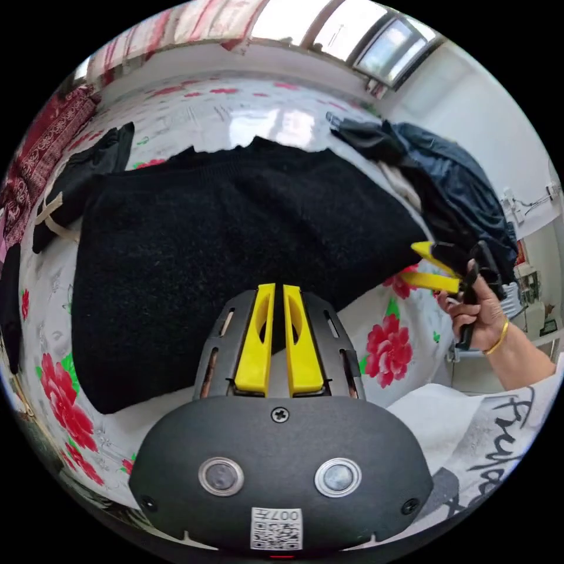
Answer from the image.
**Question:** Tell me which of the point at (359, 336) and the point at (343, 147) is more distant from the lens.
**Answer:** The point at (343, 147) is deeper.

**Question:** By what amount is the point at (237, 306) deeper than the point at (321, 378) in centimeters? Round it.
**Answer:** 3 cm more distance.

**Question:** From the point at (419, 194), how far is the point at (343, 147) in centimeters? Round it.
**Answer:** The distance is about 27 cm.

